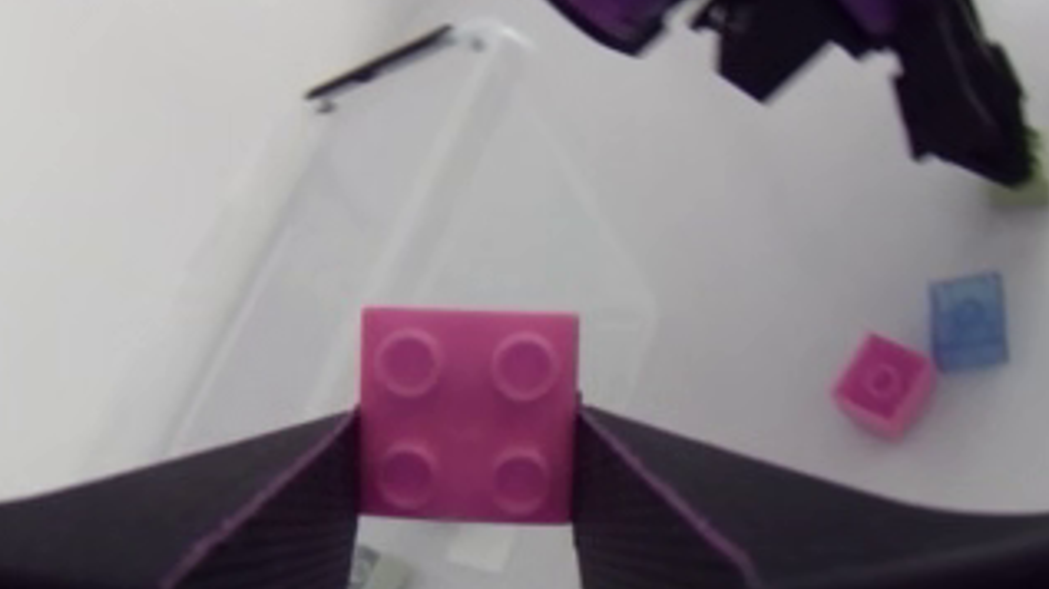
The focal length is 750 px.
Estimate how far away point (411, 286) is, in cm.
23.3
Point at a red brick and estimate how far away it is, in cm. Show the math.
Position in the image: (468, 408)
Opposite edges: (461, 522), (470, 313)
Apparent size = sqrt((470 - 461)^2 + (522 - 313)^2) = 209 px
Real size ≈ 3.0 cm
Distance from the camera = focal length * real size / apparent size = 750 * 3.0 / 209 = 10.8 cm
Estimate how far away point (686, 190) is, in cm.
42.5
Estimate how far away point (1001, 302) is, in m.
0.234
